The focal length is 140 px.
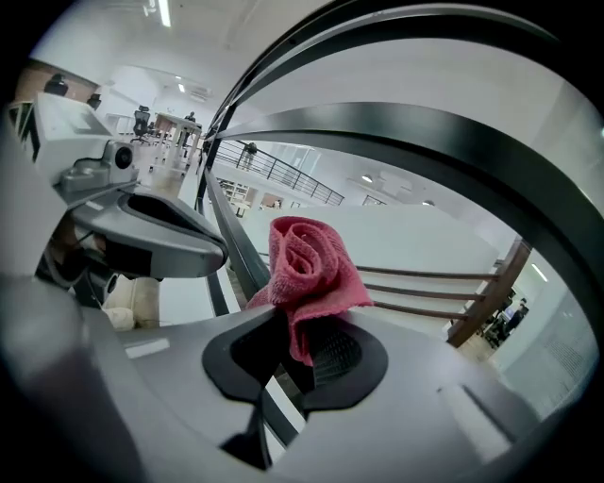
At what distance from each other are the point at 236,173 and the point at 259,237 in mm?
2365

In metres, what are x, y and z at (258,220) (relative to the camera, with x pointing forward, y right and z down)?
(2.883, -0.917, -0.328)

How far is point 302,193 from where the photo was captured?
5.665 metres

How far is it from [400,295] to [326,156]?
233.19 inches

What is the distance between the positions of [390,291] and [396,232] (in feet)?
1.752

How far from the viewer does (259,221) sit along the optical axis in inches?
112.67

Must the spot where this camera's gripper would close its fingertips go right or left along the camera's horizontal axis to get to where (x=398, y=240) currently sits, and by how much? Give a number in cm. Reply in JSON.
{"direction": "right", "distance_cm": 86.7}

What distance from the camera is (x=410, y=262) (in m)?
1.020

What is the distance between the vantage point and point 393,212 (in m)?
1.181

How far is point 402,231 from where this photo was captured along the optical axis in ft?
3.620

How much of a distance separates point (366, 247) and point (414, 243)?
442mm

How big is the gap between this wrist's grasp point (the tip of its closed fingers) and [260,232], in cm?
274.4

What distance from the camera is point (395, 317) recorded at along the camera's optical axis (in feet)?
3.281

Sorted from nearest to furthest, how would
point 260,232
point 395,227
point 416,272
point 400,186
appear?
point 416,272, point 395,227, point 260,232, point 400,186

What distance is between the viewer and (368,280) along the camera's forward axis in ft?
4.089

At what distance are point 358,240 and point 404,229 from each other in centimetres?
45.4

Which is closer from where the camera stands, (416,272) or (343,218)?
(416,272)

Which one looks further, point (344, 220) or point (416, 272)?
point (344, 220)

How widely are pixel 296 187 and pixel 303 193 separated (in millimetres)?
423

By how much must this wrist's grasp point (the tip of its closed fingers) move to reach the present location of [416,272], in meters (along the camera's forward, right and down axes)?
(0.849, 0.945, 0.244)

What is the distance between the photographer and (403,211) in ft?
3.656

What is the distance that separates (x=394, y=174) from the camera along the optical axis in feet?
14.974

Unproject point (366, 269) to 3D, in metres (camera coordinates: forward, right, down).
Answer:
(1.261, 0.616, 0.319)

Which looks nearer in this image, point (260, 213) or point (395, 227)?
point (395, 227)

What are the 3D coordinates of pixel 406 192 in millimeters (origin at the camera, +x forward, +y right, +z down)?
(4594, 3993, -1646)

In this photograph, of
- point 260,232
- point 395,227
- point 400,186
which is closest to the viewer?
point 395,227

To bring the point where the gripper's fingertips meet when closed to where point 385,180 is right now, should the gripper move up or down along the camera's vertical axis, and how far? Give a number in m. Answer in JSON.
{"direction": "up", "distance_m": 2.206}
